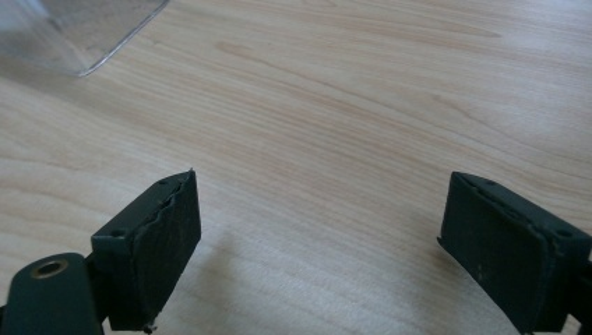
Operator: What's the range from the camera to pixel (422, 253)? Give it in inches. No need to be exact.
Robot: 4 inches
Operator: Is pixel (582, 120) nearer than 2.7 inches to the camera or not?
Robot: no
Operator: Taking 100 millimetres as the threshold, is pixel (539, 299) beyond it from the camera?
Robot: no
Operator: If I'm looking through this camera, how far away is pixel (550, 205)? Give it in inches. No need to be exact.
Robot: 4 inches
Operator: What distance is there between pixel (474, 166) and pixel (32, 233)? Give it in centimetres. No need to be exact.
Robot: 17 centimetres
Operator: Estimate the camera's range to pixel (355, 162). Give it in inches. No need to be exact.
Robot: 5 inches
